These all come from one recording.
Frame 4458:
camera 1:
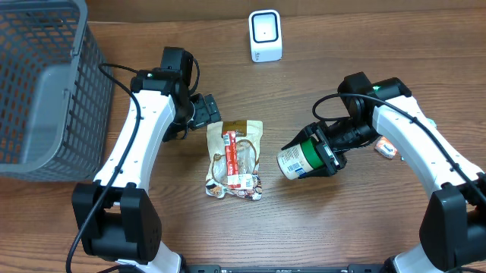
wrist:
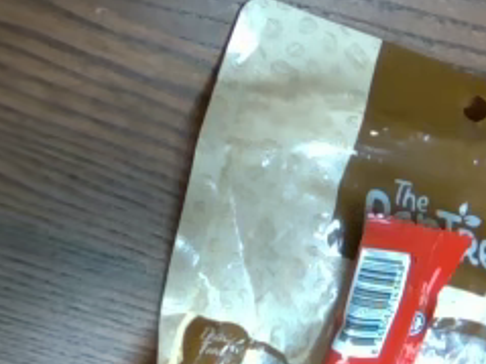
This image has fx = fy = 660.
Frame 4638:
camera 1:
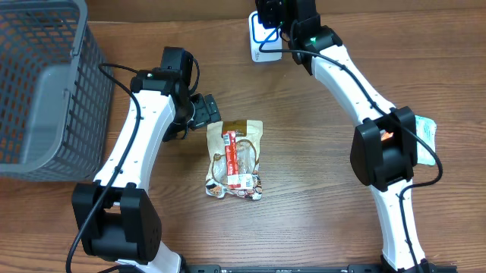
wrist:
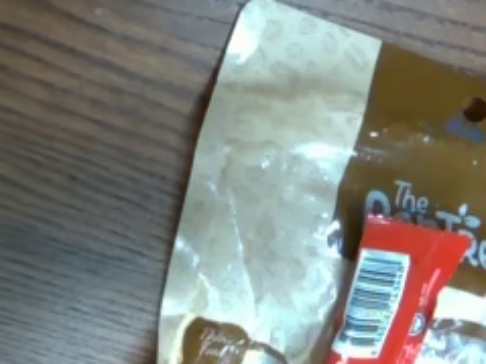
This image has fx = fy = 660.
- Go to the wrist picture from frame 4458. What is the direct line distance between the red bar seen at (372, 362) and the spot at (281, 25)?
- 10.3 centimeters
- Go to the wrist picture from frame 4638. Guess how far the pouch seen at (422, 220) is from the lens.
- 20.4 centimeters
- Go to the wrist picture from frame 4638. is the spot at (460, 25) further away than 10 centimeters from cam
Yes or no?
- yes
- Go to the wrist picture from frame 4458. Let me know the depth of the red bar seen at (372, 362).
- 19.8 centimeters
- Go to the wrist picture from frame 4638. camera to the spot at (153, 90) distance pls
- 19.9 centimeters
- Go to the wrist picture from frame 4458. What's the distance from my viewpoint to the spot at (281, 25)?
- 19.9 centimeters
